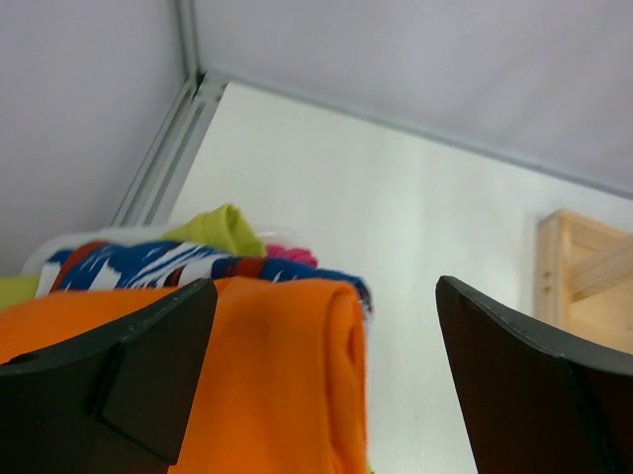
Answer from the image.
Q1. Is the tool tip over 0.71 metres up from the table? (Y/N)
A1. N.

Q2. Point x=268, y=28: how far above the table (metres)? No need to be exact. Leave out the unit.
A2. 0.09

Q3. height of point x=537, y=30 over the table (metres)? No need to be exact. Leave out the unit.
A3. 0.20

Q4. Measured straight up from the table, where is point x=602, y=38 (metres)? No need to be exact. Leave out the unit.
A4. 0.21

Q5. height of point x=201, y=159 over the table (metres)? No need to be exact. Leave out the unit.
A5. 0.00

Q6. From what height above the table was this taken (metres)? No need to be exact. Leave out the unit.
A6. 0.46

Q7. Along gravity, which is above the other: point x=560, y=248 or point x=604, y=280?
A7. point x=604, y=280

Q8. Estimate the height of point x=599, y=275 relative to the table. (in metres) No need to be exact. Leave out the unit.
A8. 0.10

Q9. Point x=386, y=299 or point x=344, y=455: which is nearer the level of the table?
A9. point x=386, y=299

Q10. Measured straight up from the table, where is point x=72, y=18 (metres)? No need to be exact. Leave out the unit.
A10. 0.21

